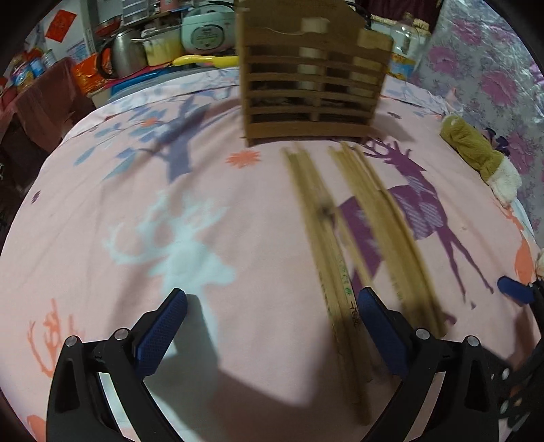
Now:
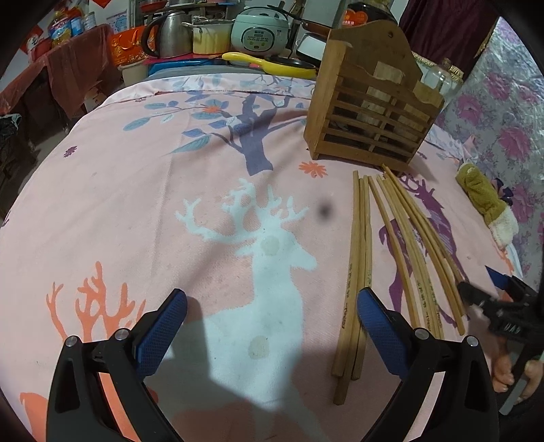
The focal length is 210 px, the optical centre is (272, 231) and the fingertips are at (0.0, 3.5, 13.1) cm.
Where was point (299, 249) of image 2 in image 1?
[212, 260]
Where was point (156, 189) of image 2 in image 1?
[90, 220]
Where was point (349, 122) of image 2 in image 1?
[276, 94]
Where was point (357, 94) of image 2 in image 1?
[274, 59]
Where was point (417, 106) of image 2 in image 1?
[359, 55]
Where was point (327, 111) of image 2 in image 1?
[245, 89]
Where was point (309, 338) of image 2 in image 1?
[225, 364]
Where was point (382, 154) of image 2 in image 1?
[331, 121]
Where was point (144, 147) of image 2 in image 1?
[86, 179]
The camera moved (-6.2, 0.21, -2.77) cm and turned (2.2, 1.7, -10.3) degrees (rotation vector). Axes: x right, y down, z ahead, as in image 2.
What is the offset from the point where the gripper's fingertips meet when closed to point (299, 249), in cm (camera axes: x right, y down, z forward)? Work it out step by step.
Same point in image 1: (212, 260)
Lens distortion: small
Corrected for the turn = (212, 260) rotated by (-2.2, -1.7, 10.3) degrees = (200, 257)
Disparity in x = 200 - 299 = -99 px
Pixels from centre = 200 - 272 = -72 px
Depth = (focal length × move right - pixels from centre × move ahead) / disparity = (210 × (-6.2) - (-72) × (-2.77)) / (-99) = (-1302 - 199.44) / (-99) = -1501.44 / (-99) = 15.2 cm
Right of the camera = (x - centre x) × depth / focal length = (299 - 272) × 15.2 / 210 = 2.0 cm
Down from the camera = (y - centre y) × depth / focal length = (249 - 231) × 15.2 / 210 = 1.3 cm
Offset = (right, down, depth) - fingertips = (2.0, 1.3, 15.2) - (0.0, 3.5, 13.1) = (2.0, -2.2, 2.1) cm
Between the fingers? no
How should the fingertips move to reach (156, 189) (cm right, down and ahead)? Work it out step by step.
Same point in image 1: (90, 220)
Lens distortion: too large to triangulate
Depth by eye ≈ 15.6 cm
Right of the camera ≈ -9.9 cm
Down from the camera ≈ -3.6 cm
Offset = (right, down, depth) - fingertips = (-9.9, -3.6, 15.6) - (0.0, 3.5, 13.1) = (-9.9, -7.1, 2.5) cm
Between the fingers? no
